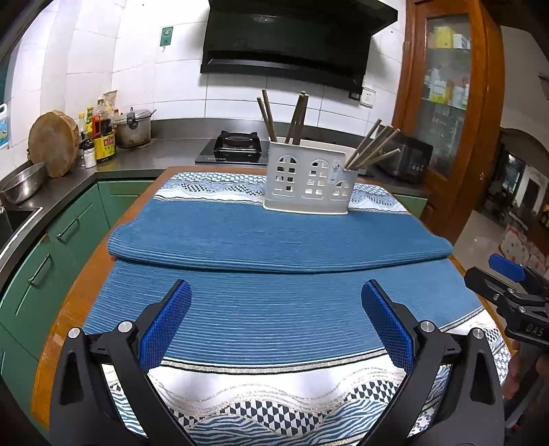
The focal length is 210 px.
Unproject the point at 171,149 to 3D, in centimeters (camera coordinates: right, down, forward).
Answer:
(-49.8, -34.4, 87.0)

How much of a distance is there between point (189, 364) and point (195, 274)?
0.439 feet

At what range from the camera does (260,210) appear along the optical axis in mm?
437

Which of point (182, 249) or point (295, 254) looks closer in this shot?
point (182, 249)

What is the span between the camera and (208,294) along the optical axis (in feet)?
0.847

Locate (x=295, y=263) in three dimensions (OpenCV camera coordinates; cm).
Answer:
(2.8, 6.3, 31.6)

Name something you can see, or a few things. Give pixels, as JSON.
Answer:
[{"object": "bench", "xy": [86, 281]}]

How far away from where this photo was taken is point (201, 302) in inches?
9.65

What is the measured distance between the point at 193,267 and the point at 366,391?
0.278 m

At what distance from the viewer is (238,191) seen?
0.499 m

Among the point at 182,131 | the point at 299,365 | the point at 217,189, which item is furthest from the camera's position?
the point at 182,131

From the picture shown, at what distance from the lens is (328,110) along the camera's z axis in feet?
3.630

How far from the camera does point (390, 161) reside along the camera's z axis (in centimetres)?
89.7

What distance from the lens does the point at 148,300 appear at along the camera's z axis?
227 mm

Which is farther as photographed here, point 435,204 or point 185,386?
point 435,204

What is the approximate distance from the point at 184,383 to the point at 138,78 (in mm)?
1398

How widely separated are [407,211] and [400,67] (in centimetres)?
116.4

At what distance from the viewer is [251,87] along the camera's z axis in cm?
99.1
